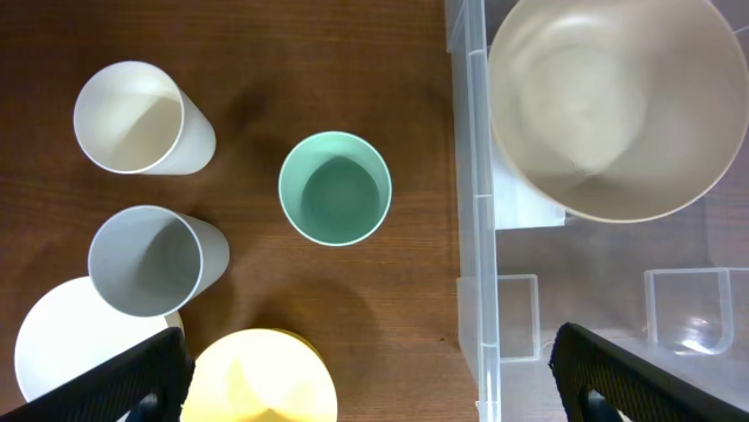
Prompt: Relative to my fingertips, how far to the side is the white cup at pixel (159, 251)?
A: 18 centimeters to the right
B: 18 centimeters to the left
Response: B

Prompt: lateral delta fingertips to the green cup at pixel (334, 181)
A: 4 centimeters to the left
B: 4 centimeters to the right
Response: A

Prompt: how far till the fingertips are even with the white cup at pixel (159, 251)
A: 20 centimeters
B: 29 centimeters
C: 42 centimeters
Response: A

Prompt: Report the depth value at the green cup at pixel (334, 181).
A: 34 centimeters
B: 64 centimeters
C: 18 centimeters
Response: A

